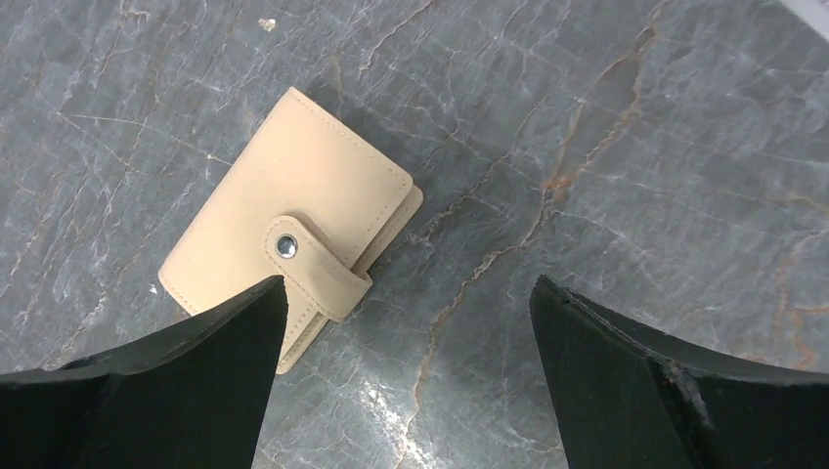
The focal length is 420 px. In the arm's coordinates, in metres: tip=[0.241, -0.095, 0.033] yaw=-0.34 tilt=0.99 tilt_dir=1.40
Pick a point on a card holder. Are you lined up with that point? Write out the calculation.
Card holder: pixel (312, 204)
Where the gripper would land, going straight down: (426, 281)
Gap right in the image: about -0.043 m
Gap up in the image: about 0.031 m
Image right, in the arm's axes = (cos(yaw), sin(yaw)) = (cos(-0.34), sin(-0.34)) = (0.943, -0.333)
Image up, in the arm's axes = (-sin(yaw), cos(yaw)) = (0.333, 0.943)
Move = gap right * image right + gap up * image up = -0.043 * (0.943, -0.333) + 0.031 * (0.333, 0.943) = (-0.030, 0.044) m
Target = tip + move = (0.241, -0.095) + (-0.030, 0.044) = (0.211, -0.051) m
Distance to move = sqrt((-0.030)^2 + 0.044^2) = 0.053 m
Lined up (within 0.02 m)? 0.053 >= 0.02, so no
